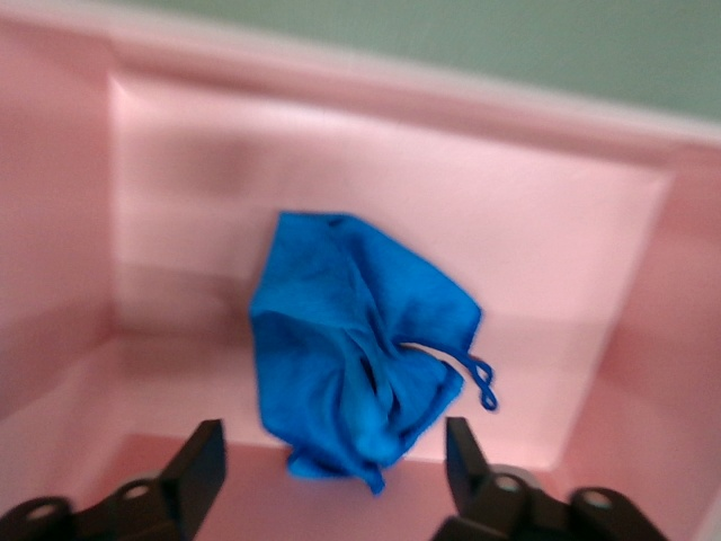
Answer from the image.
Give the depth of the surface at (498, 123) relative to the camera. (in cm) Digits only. 21.3
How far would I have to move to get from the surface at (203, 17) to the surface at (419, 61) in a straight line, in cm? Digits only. 10.2
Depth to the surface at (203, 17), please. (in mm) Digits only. 198
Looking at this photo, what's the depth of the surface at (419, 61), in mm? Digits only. 210
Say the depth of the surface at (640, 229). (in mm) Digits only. 246
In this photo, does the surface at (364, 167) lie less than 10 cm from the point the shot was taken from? No
